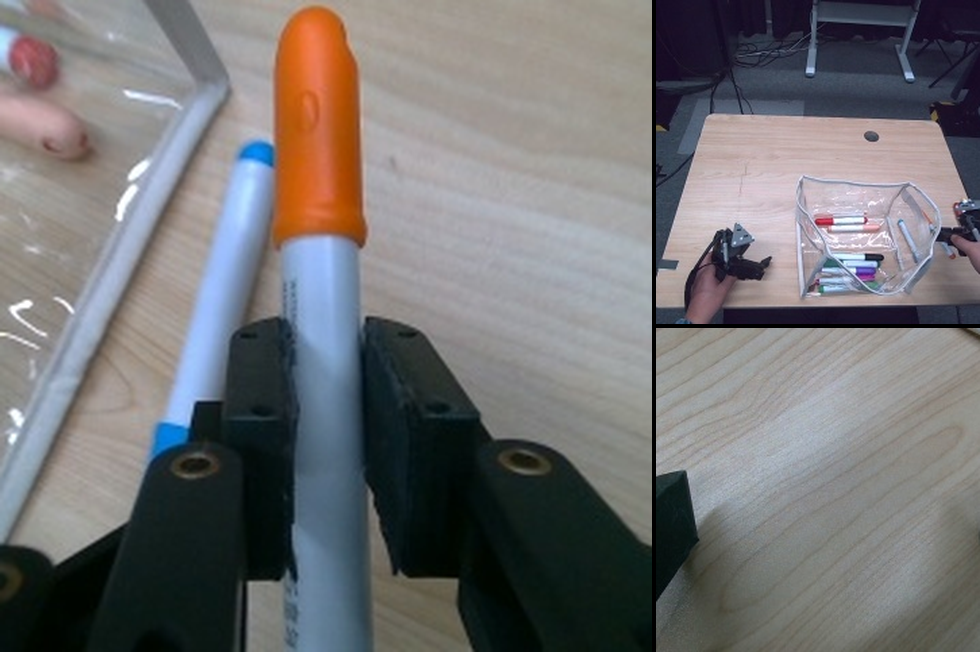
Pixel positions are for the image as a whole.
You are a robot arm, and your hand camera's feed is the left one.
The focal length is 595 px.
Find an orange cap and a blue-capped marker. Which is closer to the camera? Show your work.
Orange cap: pixel (317, 132), depth ≈ 10.9 cm
Blue-capped marker: pixel (222, 295), depth ≈ 16.9 cm
Depths: 10.9 < 16.9
Closer to the camera: orange cap
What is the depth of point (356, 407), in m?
0.095
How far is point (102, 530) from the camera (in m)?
0.169
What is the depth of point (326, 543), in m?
0.089
